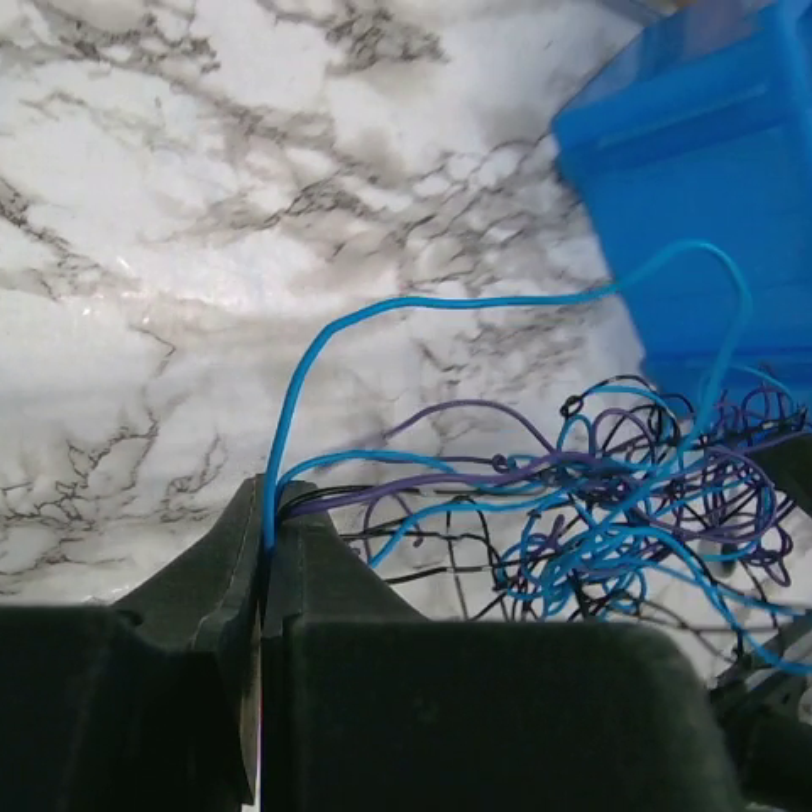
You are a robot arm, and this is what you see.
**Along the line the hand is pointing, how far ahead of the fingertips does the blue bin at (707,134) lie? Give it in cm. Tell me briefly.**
Looks like 19.7 centimetres.

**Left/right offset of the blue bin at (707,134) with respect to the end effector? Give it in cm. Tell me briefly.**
About 18.2 centimetres to the right.

